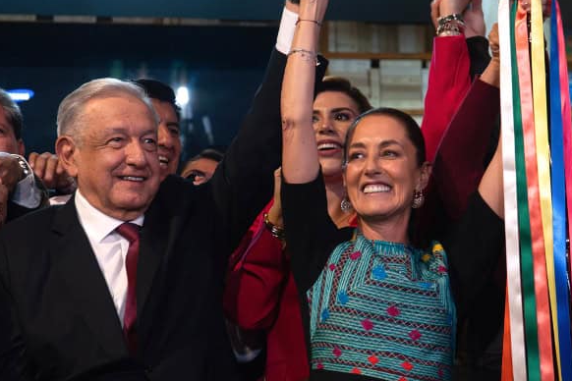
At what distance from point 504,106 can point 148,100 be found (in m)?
0.76

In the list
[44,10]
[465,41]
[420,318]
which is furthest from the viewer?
[44,10]

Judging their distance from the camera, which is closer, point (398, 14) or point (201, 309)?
point (201, 309)

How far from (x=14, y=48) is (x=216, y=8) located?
4.86 feet

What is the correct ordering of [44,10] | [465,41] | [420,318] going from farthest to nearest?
[44,10] > [465,41] > [420,318]

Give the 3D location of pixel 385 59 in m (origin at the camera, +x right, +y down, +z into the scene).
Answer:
(0.72, -0.95, 7.80)

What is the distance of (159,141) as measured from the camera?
2919 millimetres

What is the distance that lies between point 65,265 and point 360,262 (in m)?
0.56

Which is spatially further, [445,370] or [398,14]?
[398,14]

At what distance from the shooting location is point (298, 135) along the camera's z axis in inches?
81.6

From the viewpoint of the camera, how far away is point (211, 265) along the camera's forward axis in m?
2.15

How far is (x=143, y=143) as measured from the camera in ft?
7.09

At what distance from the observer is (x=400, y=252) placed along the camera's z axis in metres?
2.05

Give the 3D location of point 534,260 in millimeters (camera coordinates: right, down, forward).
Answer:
(429, 121, 1874)

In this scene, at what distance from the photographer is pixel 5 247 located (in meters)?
2.10

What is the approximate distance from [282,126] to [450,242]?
1.30ft

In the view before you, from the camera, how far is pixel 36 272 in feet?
6.76

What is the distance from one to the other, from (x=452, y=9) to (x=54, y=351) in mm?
1164

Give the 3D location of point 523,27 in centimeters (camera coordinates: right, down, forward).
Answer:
(44, -30, 200)

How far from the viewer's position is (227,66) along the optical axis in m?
7.67

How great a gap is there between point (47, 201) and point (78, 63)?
511 centimetres

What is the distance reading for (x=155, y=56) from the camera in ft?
25.2

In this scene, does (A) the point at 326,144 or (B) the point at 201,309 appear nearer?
(B) the point at 201,309
